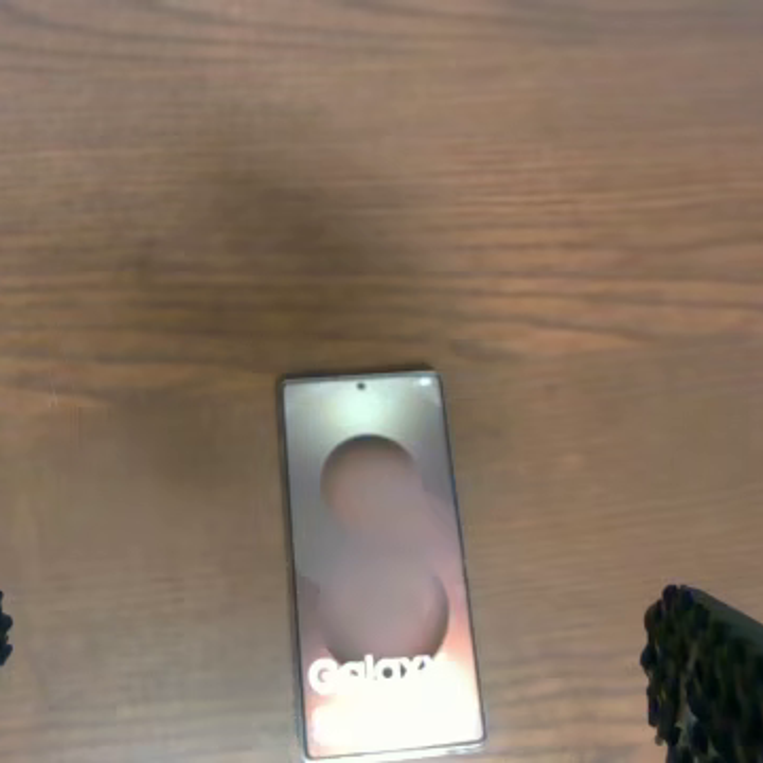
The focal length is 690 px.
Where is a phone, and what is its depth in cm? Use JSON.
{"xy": [388, 677], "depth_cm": 29.2}
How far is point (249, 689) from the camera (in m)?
0.290
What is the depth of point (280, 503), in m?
0.316
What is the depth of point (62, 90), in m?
0.369
